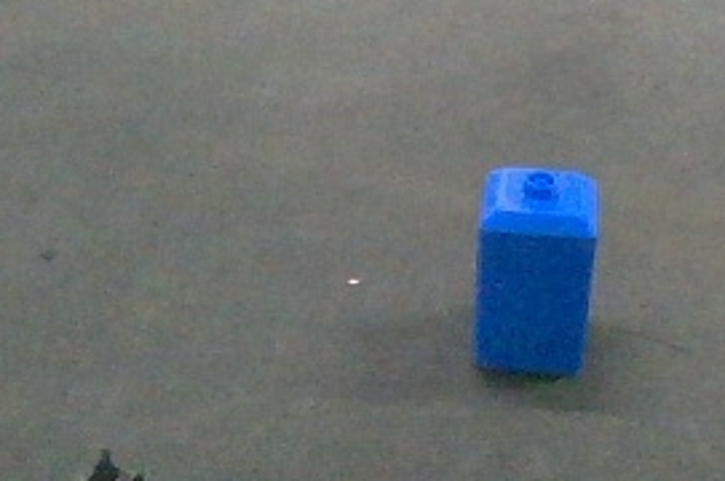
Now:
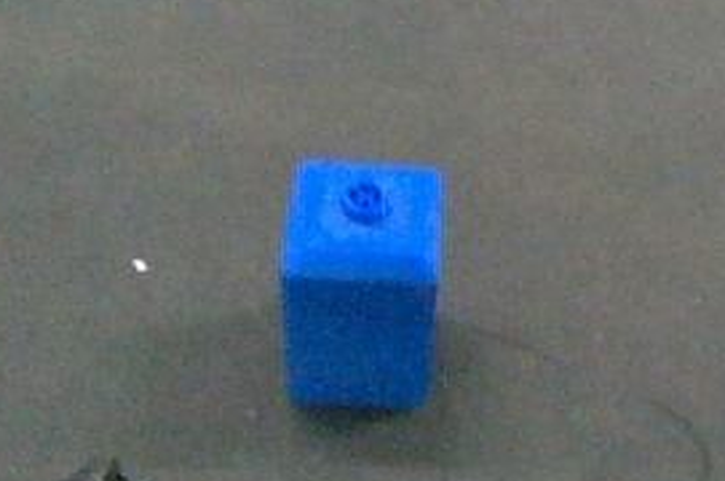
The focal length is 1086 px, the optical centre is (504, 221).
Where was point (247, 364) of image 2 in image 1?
[439, 343]
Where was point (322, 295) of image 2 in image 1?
[509, 250]
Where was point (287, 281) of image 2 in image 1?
[484, 239]
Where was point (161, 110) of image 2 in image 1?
[364, 192]
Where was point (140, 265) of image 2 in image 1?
[354, 282]
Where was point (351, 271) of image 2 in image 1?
[532, 231]
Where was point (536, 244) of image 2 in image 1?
[665, 279]
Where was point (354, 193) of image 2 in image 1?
[532, 178]
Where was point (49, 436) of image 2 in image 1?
[290, 380]
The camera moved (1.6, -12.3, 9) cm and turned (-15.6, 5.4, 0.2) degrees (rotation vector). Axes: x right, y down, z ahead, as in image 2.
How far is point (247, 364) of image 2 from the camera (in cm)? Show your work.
Same point in image 1: (439, 343)
Lens distortion: small
With the camera's turn undone = (439, 343) rotated by (15.6, -5.4, -0.2) degrees = (334, 45)
Parallax in y = 45 - 364 = -319 px
Pixels from centre = 45 - 221 = -176 px
Depth = (focal length * move down - pixels from centre * move ahead) / parallax = (1086 * (-12.3) - (-176) * 9) / (-319) = (-13357.8 - (-1584)) / (-319) = -11773.8 / (-319) = 36.9 cm
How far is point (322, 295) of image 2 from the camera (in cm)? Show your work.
Same point in image 1: (509, 250)
Lens distortion: small
With the camera's turn undone = (509, 250) rotated by (15.6, -5.4, -0.2) degrees = (404, -52)
Parallax in y = -52 - 295 = -347 px
Pixels from centre = -52 - 221 = -273 px
Depth = (focal length * move down - pixels from centre * move ahead) / parallax = (1086 * (-12.3) - (-273) * 9) / (-347) = (-13357.8 - (-2457)) / (-347) = -10900.8 / (-347) = 31.4 cm
